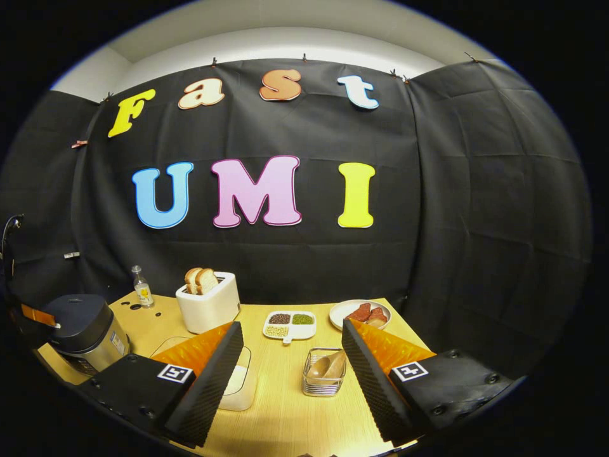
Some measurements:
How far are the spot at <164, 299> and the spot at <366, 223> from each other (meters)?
0.96 meters

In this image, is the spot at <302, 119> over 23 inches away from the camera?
yes

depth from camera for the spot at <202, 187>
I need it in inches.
29 inches

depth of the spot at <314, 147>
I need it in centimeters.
81 centimeters

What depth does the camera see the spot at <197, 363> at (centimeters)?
7 centimeters

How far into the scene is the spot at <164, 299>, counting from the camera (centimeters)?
67 centimeters

